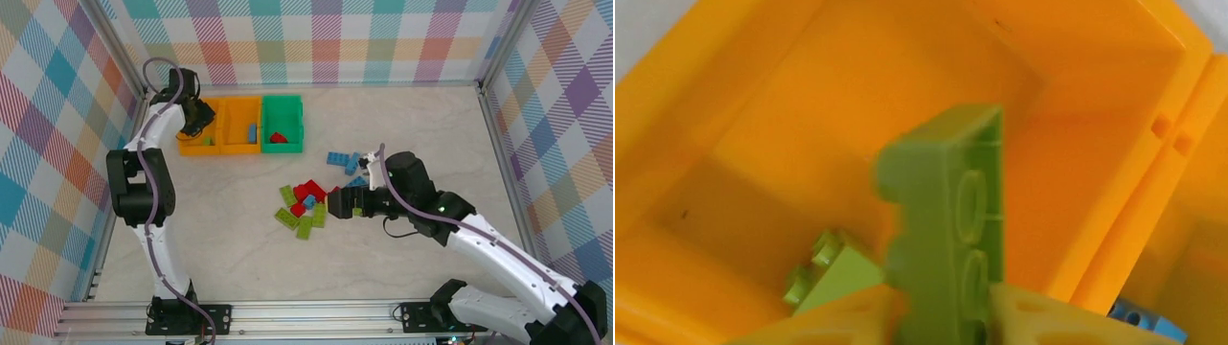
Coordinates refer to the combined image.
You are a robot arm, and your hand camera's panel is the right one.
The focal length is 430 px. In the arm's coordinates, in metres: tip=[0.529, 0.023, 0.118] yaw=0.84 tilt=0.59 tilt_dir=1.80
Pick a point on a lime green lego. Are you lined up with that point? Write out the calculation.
Lime green lego: at (947, 243)
Where the gripper would land: (944, 306)
Error right in the image ≈ -0.009 m
Error up in the image ≈ 0.019 m
Image right, in the arm's axes = (cos(yaw), sin(yaw)) = (cos(0.84), sin(0.84)) = (0.667, 0.745)
Image up, in the arm's axes = (-sin(yaw), cos(yaw)) = (-0.745, 0.667)
Move = error right × image right + error up × image up = -0.009 × (0.667, 0.745) + 0.019 × (-0.745, 0.667) = (-0.020, 0.006) m
New position = tip + move = (0.529, 0.023) + (-0.020, 0.006) = (0.509, 0.029) m
Distance to move = √((-0.020)² + 0.006²) = 0.021 m
Lined up (within 0.02 m)? 0.021 ≥ 0.02, so no
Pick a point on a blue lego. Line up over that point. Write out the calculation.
Blue lego: at (1137, 317)
Where the gripper would land: (944, 306)
Error right in the image ≈ 0.120 m
Error up in the image ≈ -0.041 m
Image right, in the arm's axes = (cos(yaw), sin(yaw)) = (cos(0.84), sin(0.84)) = (0.667, 0.745)
Image up, in the arm's axes = (-sin(yaw), cos(yaw)) = (-0.745, 0.667)
Move = error right × image right + error up × image up = 0.120 × (0.667, 0.745) + (-0.041) × (-0.745, 0.667) = (0.111, 0.062) m
New position = tip + move = (0.529, 0.023) + (0.111, 0.062) = (0.640, 0.085) m
Distance to move = √(0.111² + 0.062²) = 0.127 m
Lined up to begin with (within 0.02 m)? 0.127 ≥ 0.02, so no
